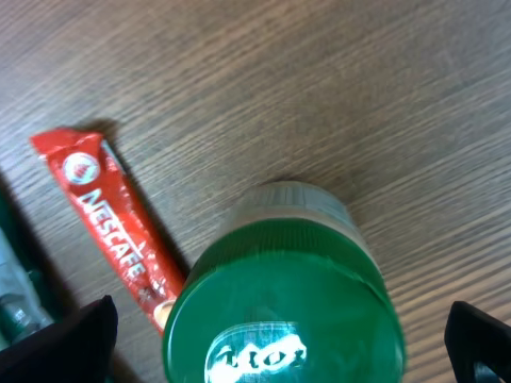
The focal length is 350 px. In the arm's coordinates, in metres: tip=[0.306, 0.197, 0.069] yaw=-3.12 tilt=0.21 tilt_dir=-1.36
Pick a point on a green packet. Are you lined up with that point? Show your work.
Green packet: at (27, 304)
Spot straight below the gripper: (280, 317)
Offset right in the picture ≈ -0.130 m
Offset up in the picture ≈ -0.039 m, ignoring height (the point only appears above the landing spot because of the viewpoint)
Picture right, in the arm's axes = (cos(yaw), sin(yaw)) = (cos(-3.12), sin(-3.12)) = (-1.000, -0.022)
Picture up, in the arm's axes = (-sin(yaw), cos(yaw)) = (0.022, -1.000)
Move = offset right · picture right + offset up · picture up = -0.130 · (-1.000, -0.022) + (-0.039) · (0.022, -1.000) = (0.129, 0.042) m
Target = tip + move = (0.306, 0.197) + (0.129, 0.042) = (0.435, 0.239) m
Distance to move = √(0.129² + 0.042²) = 0.136 m
Lined up (within 0.02 m)? 0.136 ≥ 0.02, so no
